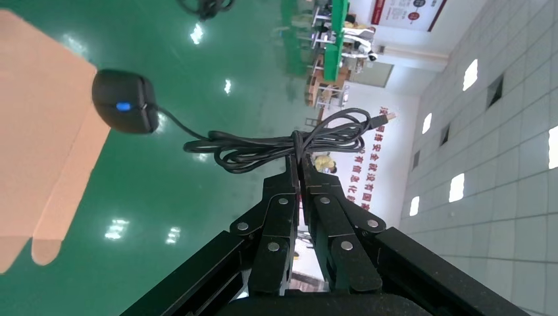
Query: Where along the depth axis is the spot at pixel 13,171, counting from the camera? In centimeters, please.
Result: 38.9
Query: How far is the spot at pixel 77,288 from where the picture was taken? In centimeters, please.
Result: 53.5
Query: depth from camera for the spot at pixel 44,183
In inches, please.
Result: 16.9
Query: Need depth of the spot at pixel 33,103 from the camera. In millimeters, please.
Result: 394
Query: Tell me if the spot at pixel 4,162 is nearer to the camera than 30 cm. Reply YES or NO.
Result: NO.
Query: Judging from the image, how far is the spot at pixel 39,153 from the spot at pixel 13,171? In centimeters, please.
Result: 3.8
